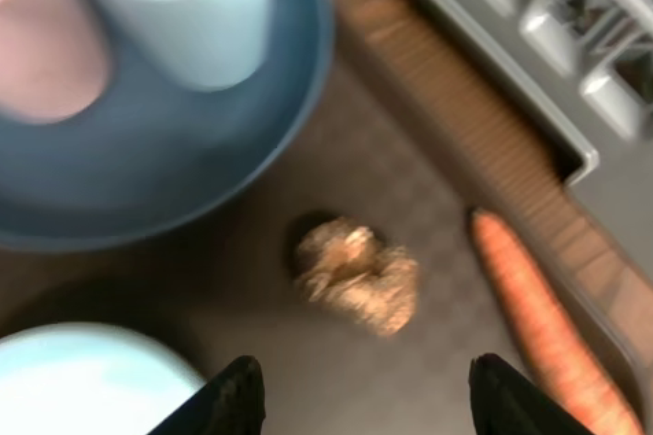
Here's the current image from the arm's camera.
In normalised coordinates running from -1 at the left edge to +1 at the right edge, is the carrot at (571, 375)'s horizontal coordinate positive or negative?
positive
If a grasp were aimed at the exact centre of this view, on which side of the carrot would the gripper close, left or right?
left
